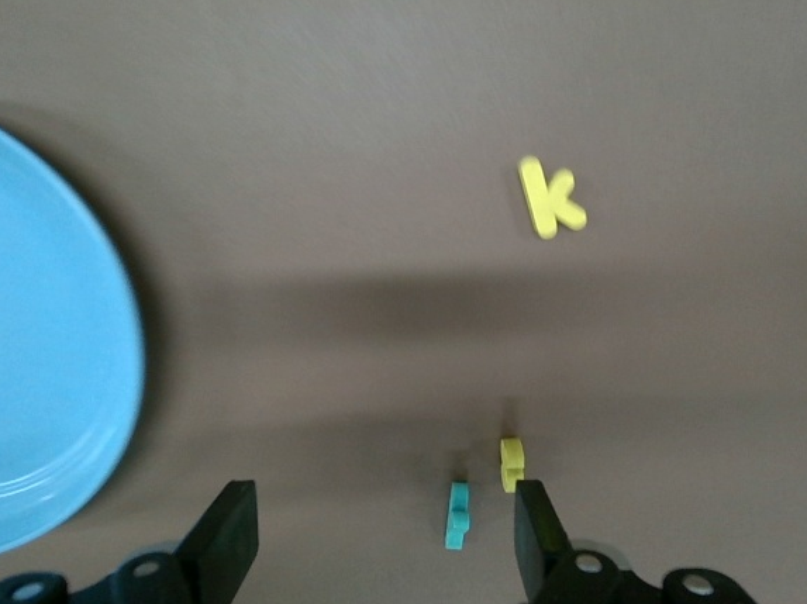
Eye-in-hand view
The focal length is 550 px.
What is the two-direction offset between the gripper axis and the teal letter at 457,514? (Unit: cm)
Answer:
The in-plane displacement from the gripper axis to the teal letter at 457,514 amounts to 2.8 cm to the right and 4.9 cm down.
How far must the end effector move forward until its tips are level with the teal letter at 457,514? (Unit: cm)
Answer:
Looks like 8.7 cm.
